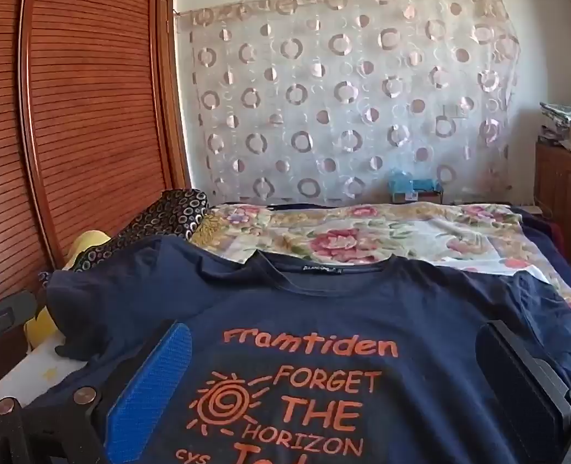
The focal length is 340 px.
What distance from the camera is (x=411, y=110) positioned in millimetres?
1837

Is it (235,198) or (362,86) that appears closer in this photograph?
(362,86)

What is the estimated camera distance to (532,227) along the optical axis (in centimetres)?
103.0

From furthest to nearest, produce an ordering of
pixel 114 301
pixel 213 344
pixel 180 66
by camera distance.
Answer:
pixel 180 66
pixel 114 301
pixel 213 344

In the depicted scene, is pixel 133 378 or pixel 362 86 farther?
pixel 362 86

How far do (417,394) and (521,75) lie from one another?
7.008ft

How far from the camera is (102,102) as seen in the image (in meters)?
1.035

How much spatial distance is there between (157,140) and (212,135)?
95.1 cm

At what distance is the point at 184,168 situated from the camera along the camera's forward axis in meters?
2.368

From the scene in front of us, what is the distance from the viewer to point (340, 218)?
135.3 cm

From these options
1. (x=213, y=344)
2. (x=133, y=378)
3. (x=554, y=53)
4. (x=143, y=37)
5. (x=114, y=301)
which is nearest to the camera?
(x=133, y=378)

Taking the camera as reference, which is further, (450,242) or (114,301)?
(450,242)

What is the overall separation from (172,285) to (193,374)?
0.567 feet

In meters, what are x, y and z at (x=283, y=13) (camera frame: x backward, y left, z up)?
(-1.846, 0.062, 1.380)

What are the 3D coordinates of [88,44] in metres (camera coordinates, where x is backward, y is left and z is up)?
(-0.911, 0.719, 0.642)

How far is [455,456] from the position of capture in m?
0.168

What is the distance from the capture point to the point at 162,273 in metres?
0.443

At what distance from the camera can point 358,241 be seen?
112.5 cm

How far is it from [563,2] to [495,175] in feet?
4.403

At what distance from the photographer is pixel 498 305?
30.3 cm

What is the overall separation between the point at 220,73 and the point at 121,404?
2346 mm

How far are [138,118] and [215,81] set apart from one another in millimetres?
1061

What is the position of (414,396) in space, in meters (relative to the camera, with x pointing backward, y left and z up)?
(-0.228, -0.096, -0.129)
